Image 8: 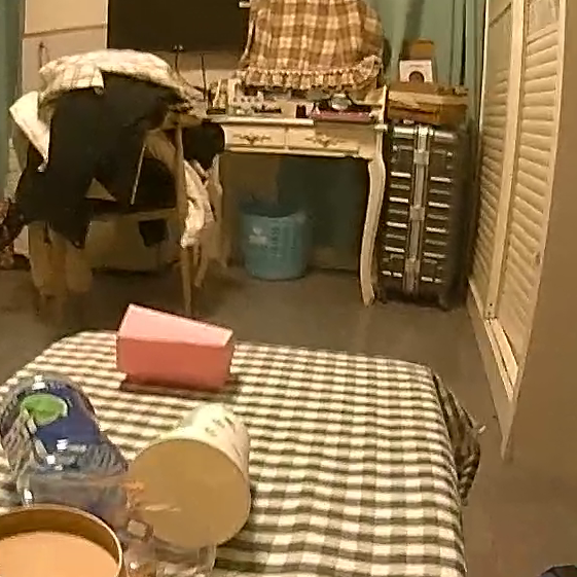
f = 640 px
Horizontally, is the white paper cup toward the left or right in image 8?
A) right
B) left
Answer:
B)
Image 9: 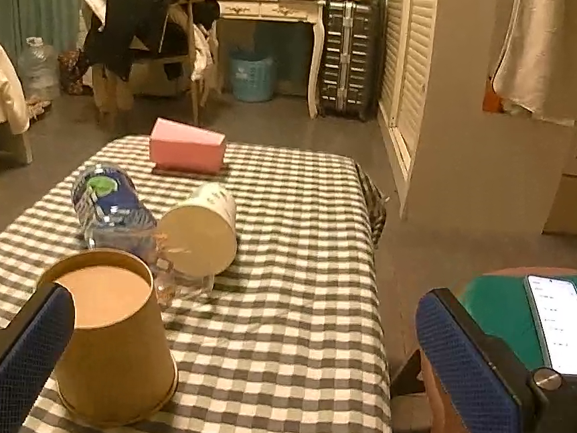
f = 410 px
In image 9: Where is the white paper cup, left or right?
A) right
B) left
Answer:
B)
